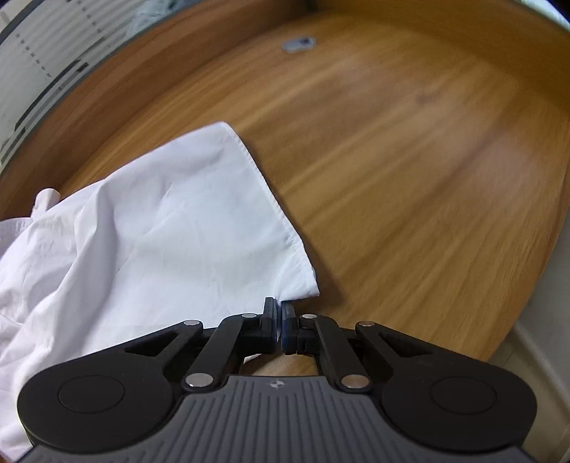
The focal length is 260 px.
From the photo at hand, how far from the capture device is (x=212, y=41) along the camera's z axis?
1.172ft

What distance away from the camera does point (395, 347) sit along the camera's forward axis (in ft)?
0.247

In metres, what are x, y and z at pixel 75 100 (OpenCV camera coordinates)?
(-0.352, -0.253, 0.313)

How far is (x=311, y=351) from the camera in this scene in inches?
3.62

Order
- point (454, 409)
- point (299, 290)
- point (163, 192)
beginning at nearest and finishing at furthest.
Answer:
1. point (454, 409)
2. point (299, 290)
3. point (163, 192)

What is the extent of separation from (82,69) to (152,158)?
0.302m

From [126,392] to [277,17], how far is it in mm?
576

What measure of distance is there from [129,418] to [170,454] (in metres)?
0.013

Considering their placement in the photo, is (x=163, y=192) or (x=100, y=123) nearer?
(x=163, y=192)

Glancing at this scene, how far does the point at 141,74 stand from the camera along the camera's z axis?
1.131 feet

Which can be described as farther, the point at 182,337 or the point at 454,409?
the point at 182,337

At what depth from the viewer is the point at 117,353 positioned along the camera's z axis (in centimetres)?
6.1

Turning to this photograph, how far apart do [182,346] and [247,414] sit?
1.32 inches

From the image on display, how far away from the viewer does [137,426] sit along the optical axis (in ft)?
0.123

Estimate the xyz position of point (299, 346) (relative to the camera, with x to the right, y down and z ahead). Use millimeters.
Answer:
(9, 38, 93)

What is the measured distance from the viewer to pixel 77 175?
362 mm

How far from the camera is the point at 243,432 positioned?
0.040 meters

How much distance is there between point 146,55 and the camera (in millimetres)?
328

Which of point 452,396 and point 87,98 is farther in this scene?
point 87,98

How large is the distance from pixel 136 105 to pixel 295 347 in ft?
1.528

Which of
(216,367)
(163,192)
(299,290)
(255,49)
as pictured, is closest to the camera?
(216,367)

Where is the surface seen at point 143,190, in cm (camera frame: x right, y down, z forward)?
(-13.2, -5.4, 23.9)

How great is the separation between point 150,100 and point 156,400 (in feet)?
1.563
